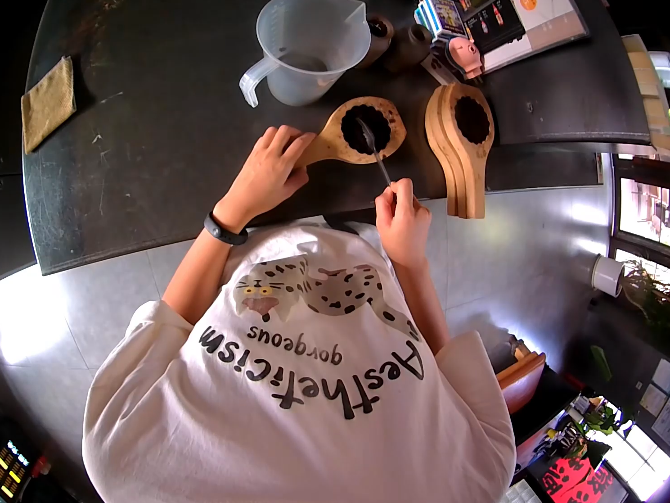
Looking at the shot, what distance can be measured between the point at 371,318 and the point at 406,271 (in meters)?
0.131

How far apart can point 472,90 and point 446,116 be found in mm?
80

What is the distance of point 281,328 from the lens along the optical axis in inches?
8.64

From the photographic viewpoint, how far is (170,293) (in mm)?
318

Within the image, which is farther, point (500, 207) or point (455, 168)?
point (500, 207)

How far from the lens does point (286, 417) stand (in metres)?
0.159

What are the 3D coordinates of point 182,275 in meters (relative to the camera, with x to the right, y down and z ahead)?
(-0.199, 0.031, 0.321)

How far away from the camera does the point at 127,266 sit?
3.699 ft

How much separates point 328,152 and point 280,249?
150 mm

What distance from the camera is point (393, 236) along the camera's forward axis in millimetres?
344

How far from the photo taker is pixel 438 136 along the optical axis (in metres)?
0.389

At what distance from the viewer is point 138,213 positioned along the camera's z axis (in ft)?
1.122

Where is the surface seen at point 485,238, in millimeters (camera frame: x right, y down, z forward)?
(992, -92, 1621)

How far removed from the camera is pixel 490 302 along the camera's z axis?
1.851 meters

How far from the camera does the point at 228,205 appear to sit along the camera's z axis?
32.3 cm

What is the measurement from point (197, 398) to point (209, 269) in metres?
0.204

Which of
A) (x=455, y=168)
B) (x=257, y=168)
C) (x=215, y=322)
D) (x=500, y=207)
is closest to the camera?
(x=215, y=322)

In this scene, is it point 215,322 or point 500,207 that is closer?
point 215,322

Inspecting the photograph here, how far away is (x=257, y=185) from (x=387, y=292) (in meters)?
0.198

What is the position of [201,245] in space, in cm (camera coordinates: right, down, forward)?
(-17.1, -0.9, 32.5)

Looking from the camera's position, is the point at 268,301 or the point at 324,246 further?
the point at 324,246

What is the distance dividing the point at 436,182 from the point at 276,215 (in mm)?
289

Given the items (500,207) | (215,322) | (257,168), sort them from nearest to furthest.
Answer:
(215,322) → (257,168) → (500,207)
